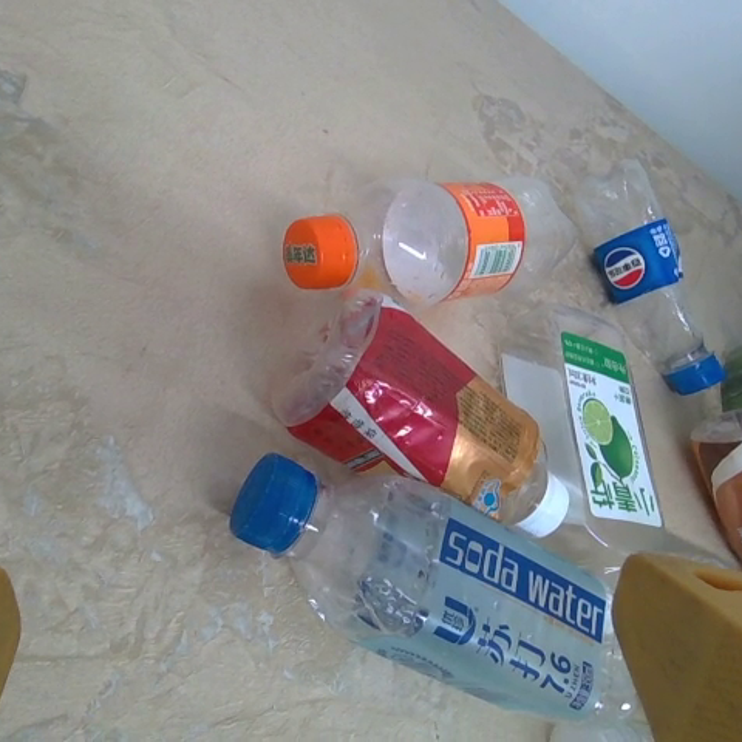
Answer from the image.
How much must you move, and which ways, to put your fingers on the orange cap? [mm] Use a full sentence.
The TCP reaches the orange cap after a tool-frame translation of 4mm to the right, 11mm up and 169mm forward.

how far left or right do the fingers have to go to be in line with the blue-capped bottle at column 622, row 217
[mm] Use a full sentence.
Relative to the jaws, the side-to-side position of the blue-capped bottle at column 622, row 217 is 206mm to the right.

find the forward offset of the blue label at column 639, row 263 from the fingertips along the approach axis
[mm] Use a full sentence.
The along-axis distance from the fingertips to the blue label at column 639, row 263 works out to 305mm.

Along the approach direction, how far must the gripper still advance to reach the blue-capped bottle at column 622, row 217? [mm] Use a full sentence.
The gripper's remaining advance to be level with the blue-capped bottle at column 622, row 217 is 331mm.

Estimate the left/right move needed to align the gripper with the blue label at column 639, row 263. [mm] Use a full sentence.
I need to move sideways to line up with the blue label at column 639, row 263, and the move is 211mm to the right.

